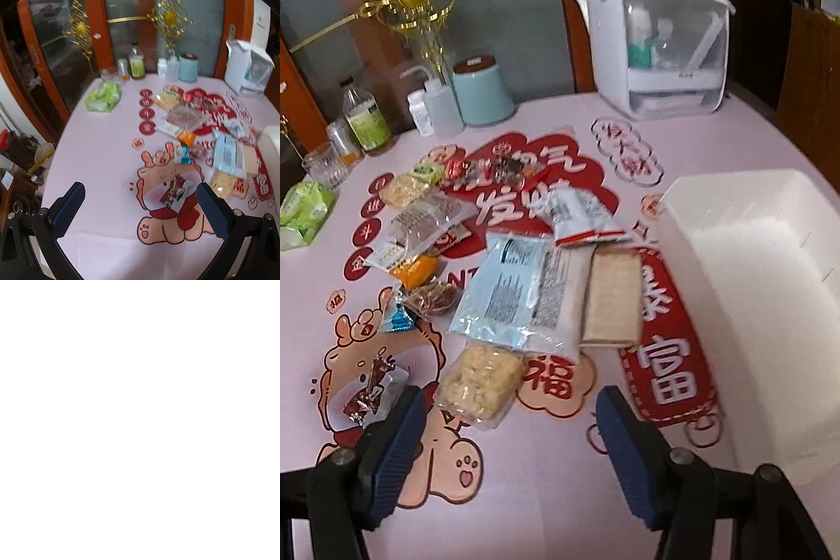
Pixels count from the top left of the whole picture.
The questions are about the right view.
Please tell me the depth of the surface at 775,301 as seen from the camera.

338 millimetres.

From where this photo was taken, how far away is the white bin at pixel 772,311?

About 331 millimetres from the camera.

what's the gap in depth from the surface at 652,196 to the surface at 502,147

Around 105 millimetres, I think.

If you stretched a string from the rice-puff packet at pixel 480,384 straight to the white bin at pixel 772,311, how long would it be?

Looks like 338 millimetres.

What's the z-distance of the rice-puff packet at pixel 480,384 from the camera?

The camera is 285 millimetres from the rice-puff packet at pixel 480,384.

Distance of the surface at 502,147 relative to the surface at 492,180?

Best guess: 105 millimetres.

